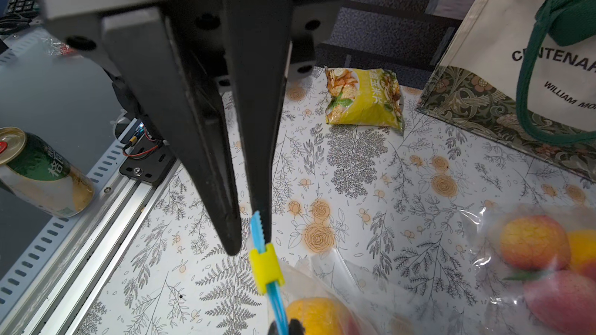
> is the blue zipper strip at column 279, row 311 too far away for the fingertips if they can only reach 30mm?
No
> Should the gripper be moved down or up in the picture so that it moves toward the yellow slider at column 266, row 268?
up
